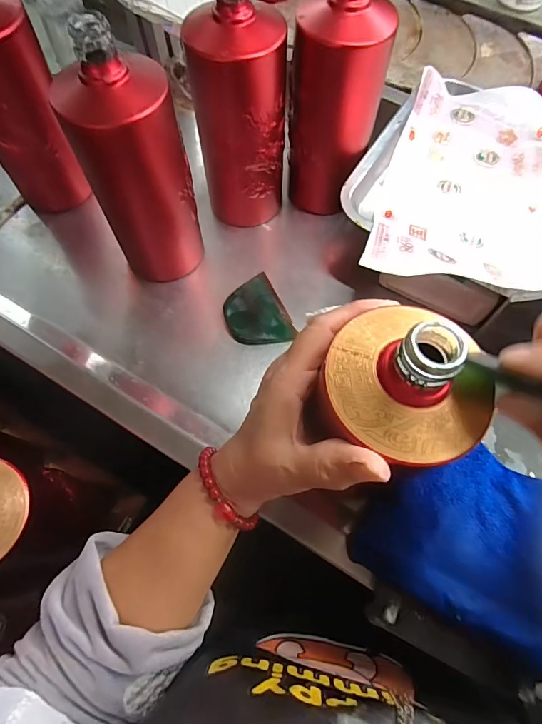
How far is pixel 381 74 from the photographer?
35.1cm

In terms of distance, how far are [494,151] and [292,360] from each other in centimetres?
38.8

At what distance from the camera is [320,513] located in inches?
13.66

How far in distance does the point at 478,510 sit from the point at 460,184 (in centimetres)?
31.8

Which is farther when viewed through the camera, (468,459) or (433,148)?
(433,148)

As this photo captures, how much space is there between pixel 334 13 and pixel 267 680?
1.497 ft

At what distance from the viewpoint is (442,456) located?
18.2 cm

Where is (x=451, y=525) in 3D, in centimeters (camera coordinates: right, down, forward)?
(12.9, 11.6, 29.1)

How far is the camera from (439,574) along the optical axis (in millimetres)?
281

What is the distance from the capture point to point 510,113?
0.451m

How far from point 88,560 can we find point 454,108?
559 mm

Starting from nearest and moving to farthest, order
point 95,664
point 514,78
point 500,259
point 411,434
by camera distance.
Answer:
point 411,434 < point 95,664 < point 500,259 < point 514,78

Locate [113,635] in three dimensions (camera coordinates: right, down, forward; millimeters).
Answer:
(-91, 158, 236)

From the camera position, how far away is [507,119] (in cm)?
45.1

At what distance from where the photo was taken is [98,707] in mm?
240

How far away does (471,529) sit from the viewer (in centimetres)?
29.6

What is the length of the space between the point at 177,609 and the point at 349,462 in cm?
16.8

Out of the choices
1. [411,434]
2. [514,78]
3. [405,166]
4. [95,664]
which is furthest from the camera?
[514,78]

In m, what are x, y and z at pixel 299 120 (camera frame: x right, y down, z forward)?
(0.027, -0.222, 0.375)

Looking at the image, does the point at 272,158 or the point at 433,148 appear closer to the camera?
the point at 272,158

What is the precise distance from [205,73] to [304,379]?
0.911 ft

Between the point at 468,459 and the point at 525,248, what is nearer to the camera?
the point at 468,459

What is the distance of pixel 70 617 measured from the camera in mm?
248
